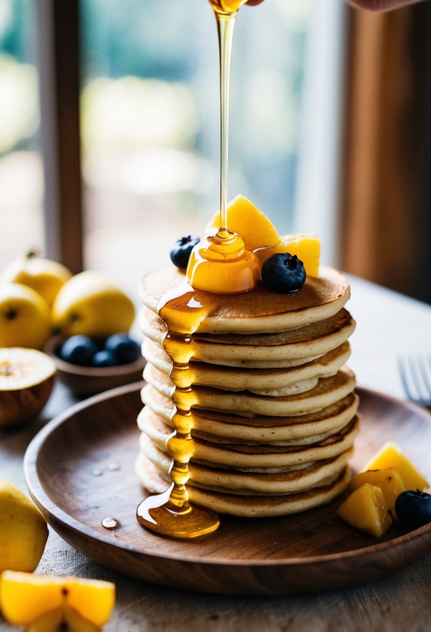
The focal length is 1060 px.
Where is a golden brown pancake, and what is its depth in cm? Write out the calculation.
Position in the image: (263, 450)
Opposite edges: (143, 452), (352, 444)
Span in the image = sqrt((352 - 143)^2 + (452 - 444)^2) = 209 px
Physical span ≈ 9.7 cm
Distance = focal length * physical span / span in the image = 1060 * 9.7 / 209 = 49.2 cm
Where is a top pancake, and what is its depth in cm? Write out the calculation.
Position in the image: (255, 303)
Opposite edges: (141, 299), (344, 303)
Span in the image = sqrt((344 - 141)^2 + (303 - 299)^2) = 203 px
Physical span ≈ 9.2 cm
Distance = focal length * physical span / span in the image = 1060 * 9.2 / 203 = 48.0 cm
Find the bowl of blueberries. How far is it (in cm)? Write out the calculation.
Position in the image: (96, 361)
Opposite edges: (53, 360), (144, 363)
Span in the image = sqrt((144 - 53)^2 + (363 - 360)^2) = 91 px
Physical span ≈ 5.6 cm
Distance = focal length * physical span / span in the image = 1060 * 5.6 / 91 = 65.2 cm
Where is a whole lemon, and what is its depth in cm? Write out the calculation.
Position in the image: (91, 307)
Opposite edges: (53, 304), (134, 310)
Span in the image = sqrt((134 - 53)^2 + (310 - 304)^2) = 81 px
Physical span ≈ 5.2 cm
Distance = focal length * physical span / span in the image = 1060 * 5.2 / 81 = 68.0 cm
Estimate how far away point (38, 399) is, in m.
0.59
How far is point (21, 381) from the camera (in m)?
0.58
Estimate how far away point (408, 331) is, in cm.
75.5
